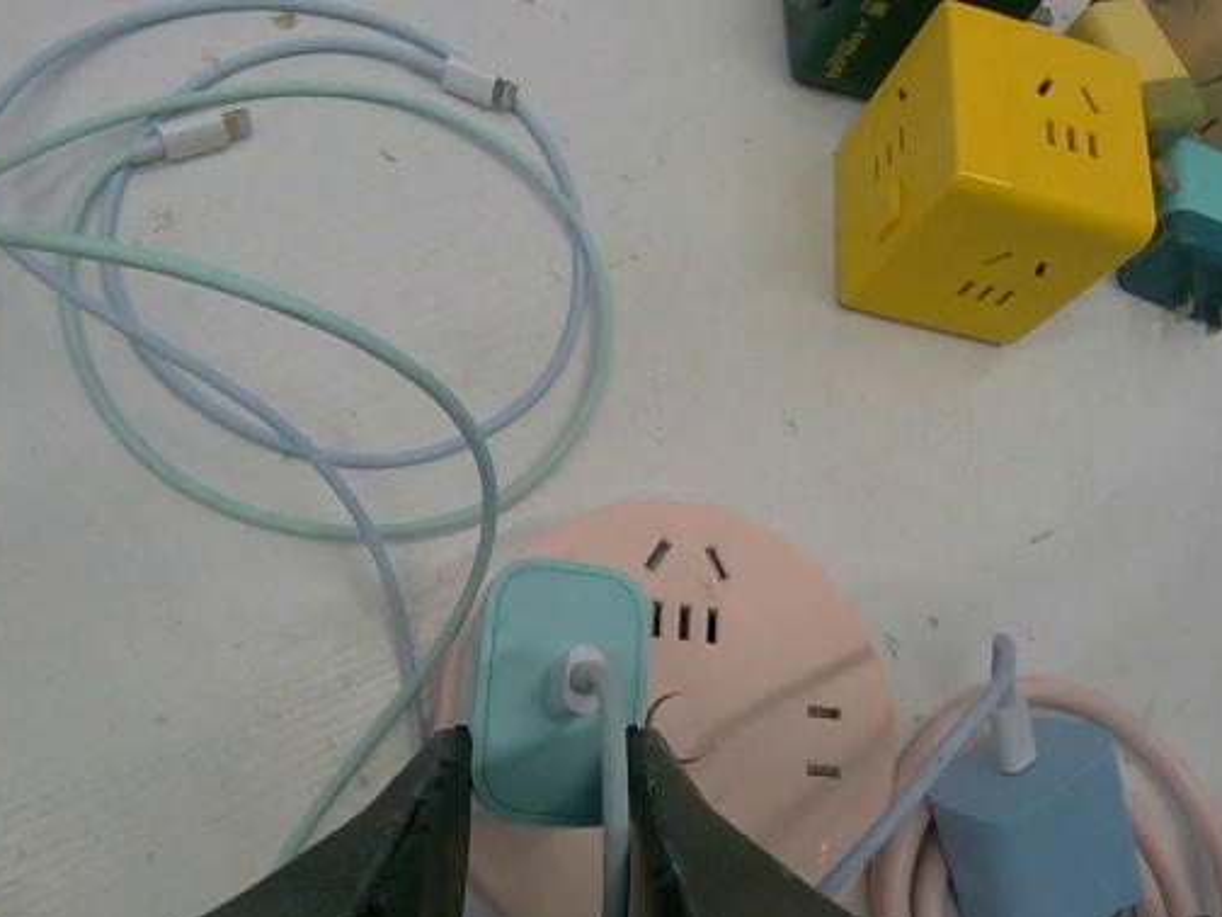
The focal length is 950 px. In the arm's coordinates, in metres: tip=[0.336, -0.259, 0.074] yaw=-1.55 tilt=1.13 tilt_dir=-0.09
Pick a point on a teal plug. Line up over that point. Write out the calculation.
Teal plug: pixel (1211, 255)
Spot straight below the gripper: (552, 746)
Error right in the picture ≈ 0.214 m
Error up in the picture ≈ 0.161 m
Picture right, in the arm's axes = (cos(yaw), sin(yaw)) = (cos(-1.55), sin(-1.55)) = (0.021, -1.000)
Picture up, in the arm's axes = (-sin(yaw), cos(yaw)) = (1.000, 0.021)
Move = error right × picture right + error up × picture up = 0.214 × (0.021, -1.000) + 0.161 × (1.000, 0.021) = (0.165, -0.211) m
Goal = tip + move = (0.336, -0.259) + (0.165, -0.211) = (0.501, -0.470) m
Length of the move = √(0.165² + (-0.211)²) = 0.268 m
Lined up to begin with (within 0.02 m)? 0.268 ≥ 0.02, so no
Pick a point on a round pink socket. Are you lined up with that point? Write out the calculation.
Round pink socket: pixel (769, 697)
Spot straight below the gripper: (552, 746)
Error right in the picture ≈ 0.055 m
Error up in the picture ≈ 0.016 m
Picture right, in the arm's axes = (cos(yaw), sin(yaw)) = (cos(-1.55), sin(-1.55)) = (0.021, -1.000)
Picture up, in the arm's axes = (-sin(yaw), cos(yaw)) = (1.000, 0.021)
Move = error right × picture right + error up × picture up = 0.055 × (0.021, -1.000) + 0.016 × (1.000, 0.021) = (0.017, -0.055) m
Goal = tip + move = (0.336, -0.259) + (0.017, -0.055) = (0.353, -0.314) m
Length of the move = √(0.017² + (-0.055)²) = 0.058 m
Lined up (within 0.02 m)? 0.058 ≥ 0.02, so no
